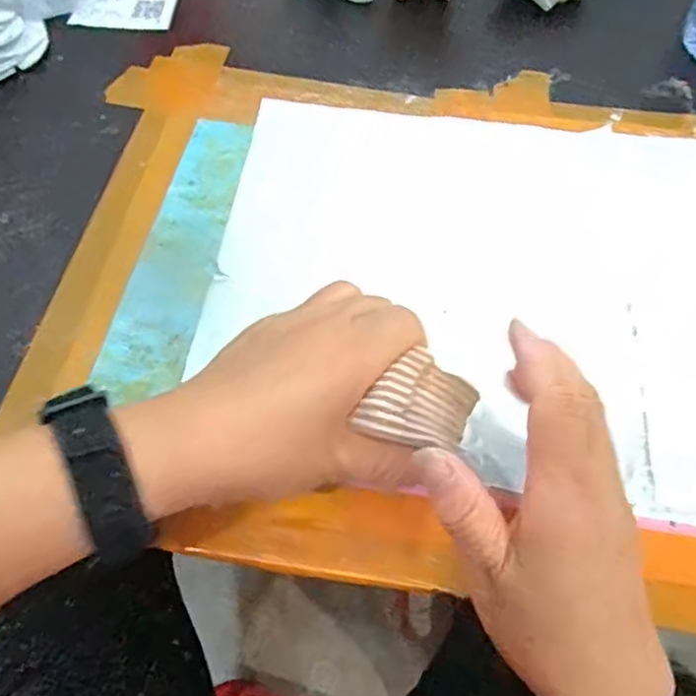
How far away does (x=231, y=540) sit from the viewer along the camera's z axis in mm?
322

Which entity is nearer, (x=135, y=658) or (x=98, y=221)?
(x=98, y=221)

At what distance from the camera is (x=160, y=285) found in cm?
39.3

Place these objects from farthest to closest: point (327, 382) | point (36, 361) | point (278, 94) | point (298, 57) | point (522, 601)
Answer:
point (298, 57)
point (278, 94)
point (36, 361)
point (327, 382)
point (522, 601)

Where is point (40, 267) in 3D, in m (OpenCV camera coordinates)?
(-0.194, -0.051, 0.401)

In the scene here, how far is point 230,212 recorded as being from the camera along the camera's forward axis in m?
0.417

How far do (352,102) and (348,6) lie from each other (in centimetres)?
12.9

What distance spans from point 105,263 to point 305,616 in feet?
2.455

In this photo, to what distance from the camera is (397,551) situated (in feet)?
1.069

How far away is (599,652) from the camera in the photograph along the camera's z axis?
0.742 feet

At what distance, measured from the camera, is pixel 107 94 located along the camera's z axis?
471 millimetres

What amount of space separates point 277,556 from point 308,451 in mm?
82

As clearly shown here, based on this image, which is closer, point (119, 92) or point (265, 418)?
point (265, 418)

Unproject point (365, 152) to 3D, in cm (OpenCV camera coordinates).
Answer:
(1.3, -13.9, 43.8)

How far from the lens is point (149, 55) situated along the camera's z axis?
0.497 metres

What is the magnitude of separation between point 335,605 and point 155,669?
1.736ft

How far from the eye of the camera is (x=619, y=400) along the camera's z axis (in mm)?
348

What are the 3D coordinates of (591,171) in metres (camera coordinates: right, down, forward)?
(0.170, -0.123, 0.428)

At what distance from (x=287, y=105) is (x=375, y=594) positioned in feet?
2.505

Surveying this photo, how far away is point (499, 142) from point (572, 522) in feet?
0.984

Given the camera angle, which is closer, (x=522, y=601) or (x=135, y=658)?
(x=522, y=601)

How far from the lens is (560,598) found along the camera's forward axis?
23.3 cm

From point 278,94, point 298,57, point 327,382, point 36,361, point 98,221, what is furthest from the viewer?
point 298,57
